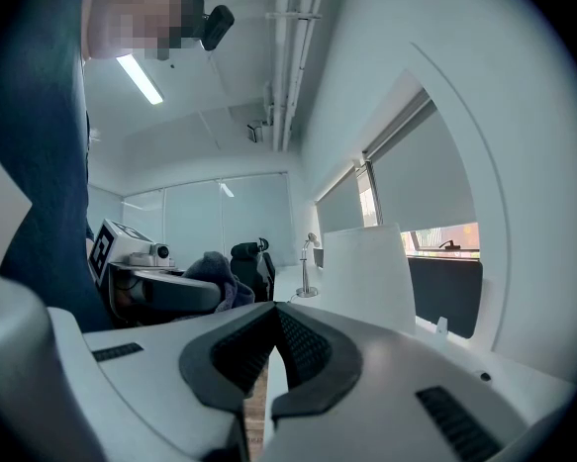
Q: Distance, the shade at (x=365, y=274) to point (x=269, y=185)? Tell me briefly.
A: They're about 8.7 ft apart.
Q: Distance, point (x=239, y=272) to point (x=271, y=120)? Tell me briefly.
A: They're about 8.0 ft apart.
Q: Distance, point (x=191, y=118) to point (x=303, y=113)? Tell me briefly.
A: They're about 7.7 ft apart.
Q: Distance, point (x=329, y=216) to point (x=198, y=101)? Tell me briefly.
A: They're about 10.3 ft apart.
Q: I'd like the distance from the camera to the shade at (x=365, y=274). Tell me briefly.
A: Depth: 0.5 ft.
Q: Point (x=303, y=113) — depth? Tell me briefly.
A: Point (x=303, y=113) sits about 6.9 ft away.
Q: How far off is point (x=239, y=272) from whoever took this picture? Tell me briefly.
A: It's roughly 5.3 ft from the lens.
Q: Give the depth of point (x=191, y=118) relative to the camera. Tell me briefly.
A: That's 7.7 ft.
